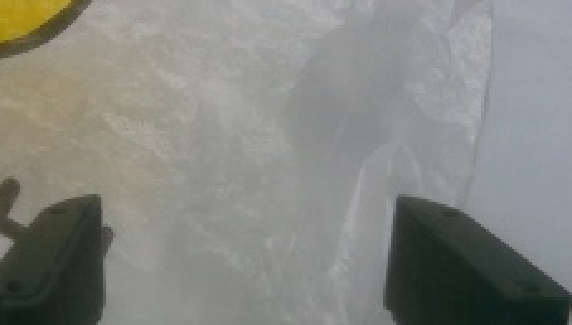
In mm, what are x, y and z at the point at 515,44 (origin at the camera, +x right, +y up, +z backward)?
(104, 54, -276)

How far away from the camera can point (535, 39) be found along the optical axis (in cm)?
27.9

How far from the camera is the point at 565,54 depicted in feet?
0.895

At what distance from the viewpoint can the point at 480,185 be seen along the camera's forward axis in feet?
0.717

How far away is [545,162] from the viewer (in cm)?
22.9

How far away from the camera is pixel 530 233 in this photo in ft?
0.678

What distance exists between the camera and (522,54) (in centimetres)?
27.2

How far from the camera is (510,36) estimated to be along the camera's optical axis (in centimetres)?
28.0

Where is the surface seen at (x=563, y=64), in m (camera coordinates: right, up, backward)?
(0.121, 0.043, -0.268)

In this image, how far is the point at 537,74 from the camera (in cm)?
26.3

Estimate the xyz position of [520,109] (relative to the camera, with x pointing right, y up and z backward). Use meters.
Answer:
(0.095, 0.021, -0.247)

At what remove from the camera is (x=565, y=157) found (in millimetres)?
231
